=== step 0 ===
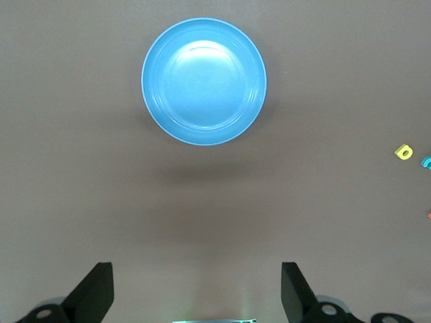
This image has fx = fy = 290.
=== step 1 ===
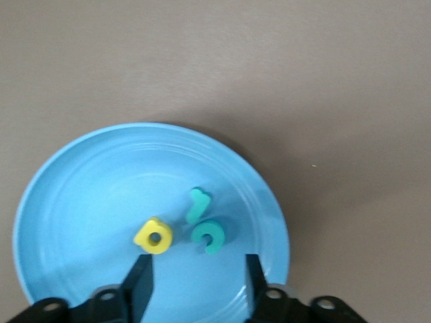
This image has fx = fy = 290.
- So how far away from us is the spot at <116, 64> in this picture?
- Estimated at 20.2 cm.
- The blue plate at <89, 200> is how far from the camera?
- It's about 21.7 cm away.
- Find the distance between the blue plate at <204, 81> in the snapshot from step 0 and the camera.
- 46.7 cm from the camera.
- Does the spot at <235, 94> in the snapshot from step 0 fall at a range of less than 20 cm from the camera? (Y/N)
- N.
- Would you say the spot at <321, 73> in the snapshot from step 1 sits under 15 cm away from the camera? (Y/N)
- N.
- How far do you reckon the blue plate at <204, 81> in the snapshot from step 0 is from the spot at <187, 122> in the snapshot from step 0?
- Straight line: 7.4 cm.
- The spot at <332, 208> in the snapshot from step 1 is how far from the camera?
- It's 22.0 cm away.
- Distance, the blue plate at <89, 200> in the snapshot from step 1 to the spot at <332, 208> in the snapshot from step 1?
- Looks like 18.6 cm.
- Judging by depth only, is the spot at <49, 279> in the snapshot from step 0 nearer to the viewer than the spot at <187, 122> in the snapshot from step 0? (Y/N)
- N.
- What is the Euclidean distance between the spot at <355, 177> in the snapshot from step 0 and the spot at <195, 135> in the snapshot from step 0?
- It comes to 31.3 cm.
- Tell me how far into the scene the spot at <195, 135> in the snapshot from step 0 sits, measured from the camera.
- Looks like 48.9 cm.
